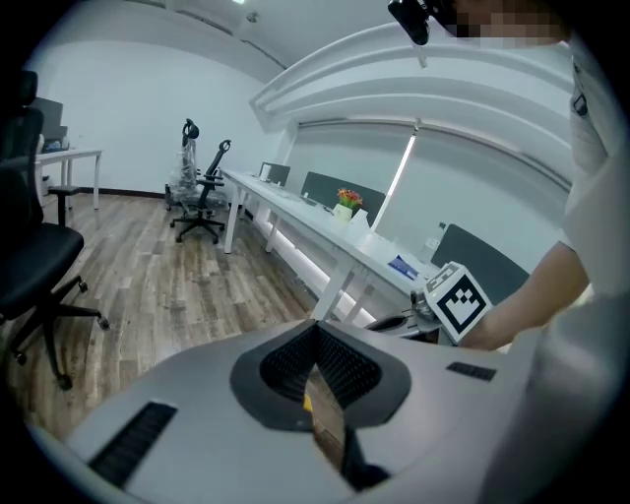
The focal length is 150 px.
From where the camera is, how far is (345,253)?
44.5cm

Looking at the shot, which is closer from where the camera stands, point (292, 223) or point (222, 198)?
point (292, 223)

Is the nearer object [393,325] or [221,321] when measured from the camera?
[393,325]

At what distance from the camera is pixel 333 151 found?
152.7cm

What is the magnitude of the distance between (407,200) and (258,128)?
112.59 inches

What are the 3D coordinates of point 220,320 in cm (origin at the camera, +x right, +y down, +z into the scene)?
(-57.9, 43.7, 76.7)

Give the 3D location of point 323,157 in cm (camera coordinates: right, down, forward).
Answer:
(10.0, -109.8, 163.1)

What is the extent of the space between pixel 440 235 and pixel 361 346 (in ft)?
2.61

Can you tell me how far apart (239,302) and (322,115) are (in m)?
2.25

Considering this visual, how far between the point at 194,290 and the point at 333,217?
105.5 cm

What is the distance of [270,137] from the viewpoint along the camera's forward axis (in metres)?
2.23

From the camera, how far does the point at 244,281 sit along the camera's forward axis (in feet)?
3.85

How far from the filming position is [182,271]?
0.93 m

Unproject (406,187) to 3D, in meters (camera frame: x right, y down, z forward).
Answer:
(0.719, -0.487, 1.024)

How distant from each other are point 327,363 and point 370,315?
1353 mm

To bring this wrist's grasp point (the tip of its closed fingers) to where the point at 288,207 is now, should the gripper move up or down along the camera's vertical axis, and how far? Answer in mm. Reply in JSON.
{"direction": "up", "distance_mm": 222}

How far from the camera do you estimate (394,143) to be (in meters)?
1.06

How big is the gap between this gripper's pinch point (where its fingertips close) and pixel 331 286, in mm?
380

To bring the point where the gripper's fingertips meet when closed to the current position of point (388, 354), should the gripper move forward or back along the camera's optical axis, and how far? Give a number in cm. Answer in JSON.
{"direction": "back", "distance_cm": 5.8}

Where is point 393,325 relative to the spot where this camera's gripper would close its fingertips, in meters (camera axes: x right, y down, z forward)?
(0.123, 0.075, 0.106)

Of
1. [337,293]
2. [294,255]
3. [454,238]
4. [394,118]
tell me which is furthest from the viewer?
[294,255]

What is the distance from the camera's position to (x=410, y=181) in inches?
39.18

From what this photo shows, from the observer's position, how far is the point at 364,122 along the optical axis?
1.23 metres

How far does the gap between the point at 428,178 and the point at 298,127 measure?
6.849ft

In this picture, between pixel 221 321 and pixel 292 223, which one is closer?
pixel 292 223

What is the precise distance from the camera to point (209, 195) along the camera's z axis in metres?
1.30

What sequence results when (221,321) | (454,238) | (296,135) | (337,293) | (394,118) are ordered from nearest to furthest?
(337,293)
(454,238)
(221,321)
(394,118)
(296,135)
